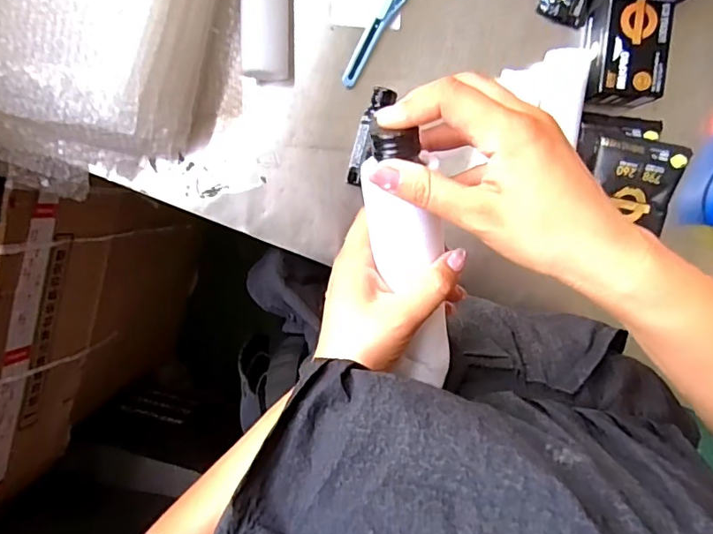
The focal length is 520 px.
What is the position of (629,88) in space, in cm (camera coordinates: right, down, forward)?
(28.0, -18.4, 53.4)

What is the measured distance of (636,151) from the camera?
55.4 centimetres

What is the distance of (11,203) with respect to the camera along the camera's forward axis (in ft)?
2.031

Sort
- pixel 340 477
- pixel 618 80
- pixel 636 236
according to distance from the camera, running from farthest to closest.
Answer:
pixel 618 80
pixel 636 236
pixel 340 477

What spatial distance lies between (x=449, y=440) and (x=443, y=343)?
0.135 m

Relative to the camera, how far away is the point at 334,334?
318 mm

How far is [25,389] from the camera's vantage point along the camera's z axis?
72.0 cm

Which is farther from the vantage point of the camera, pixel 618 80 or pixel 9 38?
pixel 618 80

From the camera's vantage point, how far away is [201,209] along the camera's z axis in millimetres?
600

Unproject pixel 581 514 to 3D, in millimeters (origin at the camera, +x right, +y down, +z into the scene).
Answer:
(84, 92, 200)

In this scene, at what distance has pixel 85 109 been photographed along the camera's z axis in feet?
1.595

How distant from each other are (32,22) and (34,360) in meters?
0.453

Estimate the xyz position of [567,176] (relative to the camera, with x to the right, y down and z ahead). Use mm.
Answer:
(101, -44, 251)

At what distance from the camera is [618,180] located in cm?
56.0

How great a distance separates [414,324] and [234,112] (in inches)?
15.15

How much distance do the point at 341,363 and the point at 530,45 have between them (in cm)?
47.4

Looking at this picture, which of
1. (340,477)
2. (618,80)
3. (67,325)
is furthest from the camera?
(67,325)

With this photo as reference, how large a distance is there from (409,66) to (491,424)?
0.451 metres

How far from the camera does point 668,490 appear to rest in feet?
0.760

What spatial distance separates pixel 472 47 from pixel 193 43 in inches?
11.96

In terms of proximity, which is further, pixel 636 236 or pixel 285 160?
pixel 285 160

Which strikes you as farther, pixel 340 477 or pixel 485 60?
pixel 485 60

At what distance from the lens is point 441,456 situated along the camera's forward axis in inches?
8.80
